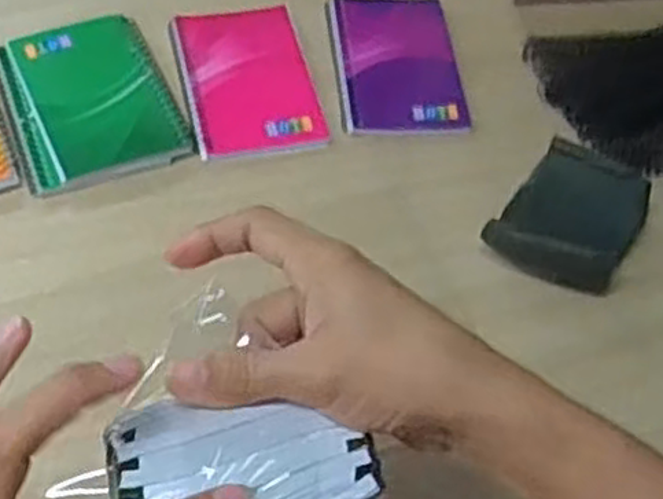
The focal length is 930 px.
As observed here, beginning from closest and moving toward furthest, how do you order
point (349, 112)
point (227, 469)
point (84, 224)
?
point (227, 469) → point (84, 224) → point (349, 112)

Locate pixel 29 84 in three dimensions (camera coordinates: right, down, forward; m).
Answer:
(-0.194, -0.106, 0.597)

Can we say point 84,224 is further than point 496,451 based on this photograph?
Yes

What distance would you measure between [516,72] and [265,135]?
18.8 cm

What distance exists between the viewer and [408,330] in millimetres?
327

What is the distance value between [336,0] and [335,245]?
36.5cm

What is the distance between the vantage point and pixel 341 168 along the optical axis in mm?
585

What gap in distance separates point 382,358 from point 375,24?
0.393m

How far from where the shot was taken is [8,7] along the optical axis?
0.663 meters

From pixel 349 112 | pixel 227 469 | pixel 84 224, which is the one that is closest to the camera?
pixel 227 469

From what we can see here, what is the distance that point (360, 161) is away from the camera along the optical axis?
0.589m

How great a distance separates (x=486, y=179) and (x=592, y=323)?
0.373 feet

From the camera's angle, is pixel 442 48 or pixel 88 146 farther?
pixel 442 48

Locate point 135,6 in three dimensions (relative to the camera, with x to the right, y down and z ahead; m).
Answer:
(-0.141, -0.175, 0.666)

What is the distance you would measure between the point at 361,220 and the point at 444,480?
174 mm

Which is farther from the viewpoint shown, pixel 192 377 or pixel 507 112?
pixel 507 112

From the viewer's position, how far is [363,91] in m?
0.619

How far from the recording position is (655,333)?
0.537m

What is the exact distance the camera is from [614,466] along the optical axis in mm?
323

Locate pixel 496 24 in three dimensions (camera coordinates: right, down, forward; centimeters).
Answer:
(12.1, -16.6, 67.8)

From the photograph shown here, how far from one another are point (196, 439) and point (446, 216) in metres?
0.282

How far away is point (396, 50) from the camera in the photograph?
64.4 cm

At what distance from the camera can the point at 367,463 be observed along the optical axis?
12.83 inches
